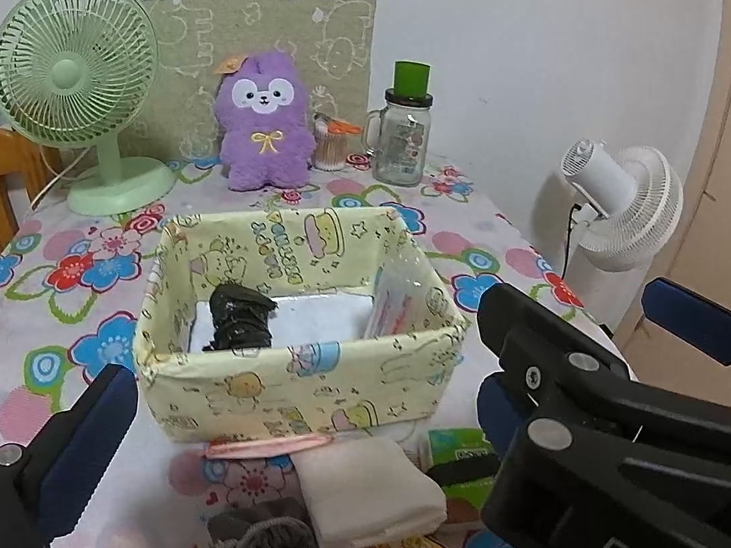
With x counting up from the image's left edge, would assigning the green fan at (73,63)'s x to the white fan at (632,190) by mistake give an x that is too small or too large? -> too small
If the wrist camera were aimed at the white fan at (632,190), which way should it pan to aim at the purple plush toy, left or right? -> left
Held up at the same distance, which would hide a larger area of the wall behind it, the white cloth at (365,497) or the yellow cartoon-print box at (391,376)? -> the yellow cartoon-print box
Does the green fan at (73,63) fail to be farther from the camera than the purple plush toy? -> yes
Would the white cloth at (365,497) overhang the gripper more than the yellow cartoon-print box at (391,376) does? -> no
